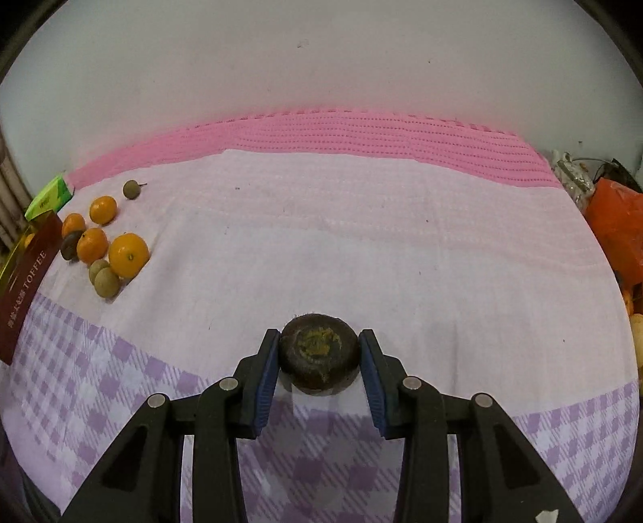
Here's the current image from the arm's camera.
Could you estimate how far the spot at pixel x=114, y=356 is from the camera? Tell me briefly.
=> Depth: 0.103 m.
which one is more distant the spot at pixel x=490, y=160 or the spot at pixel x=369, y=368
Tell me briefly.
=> The spot at pixel x=490, y=160, I'd say.
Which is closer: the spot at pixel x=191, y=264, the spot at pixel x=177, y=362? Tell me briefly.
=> The spot at pixel x=177, y=362.
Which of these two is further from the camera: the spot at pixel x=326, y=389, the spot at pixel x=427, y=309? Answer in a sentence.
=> It would be the spot at pixel x=427, y=309.
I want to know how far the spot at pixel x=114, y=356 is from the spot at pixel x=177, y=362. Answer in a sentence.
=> I'd say 0.045 m.
